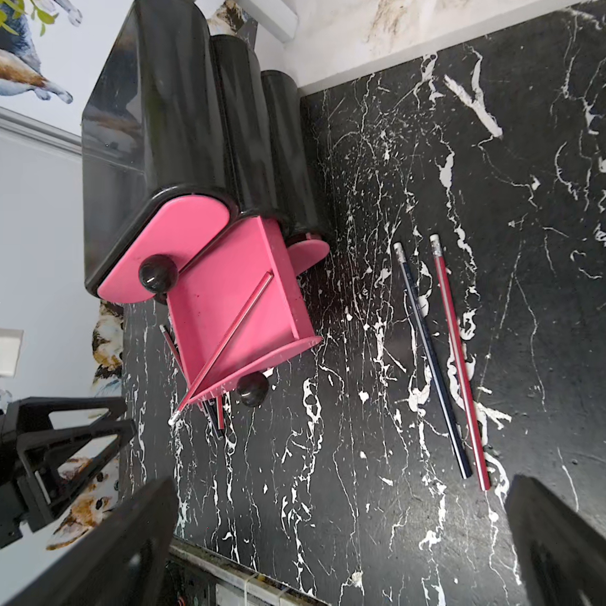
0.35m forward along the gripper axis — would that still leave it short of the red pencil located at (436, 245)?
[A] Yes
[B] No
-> B
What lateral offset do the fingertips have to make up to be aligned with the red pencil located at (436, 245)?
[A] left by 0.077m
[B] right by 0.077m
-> B
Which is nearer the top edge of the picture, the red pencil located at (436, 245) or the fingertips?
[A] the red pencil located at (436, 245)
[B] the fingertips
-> A
